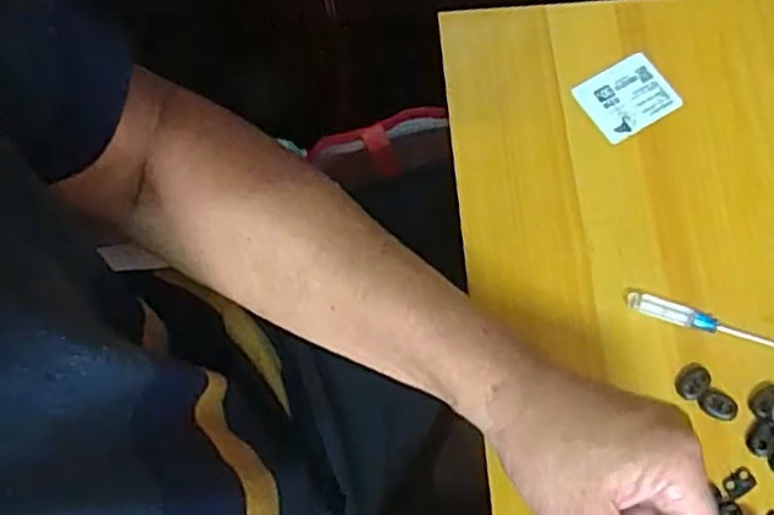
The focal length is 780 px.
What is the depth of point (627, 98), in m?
0.509
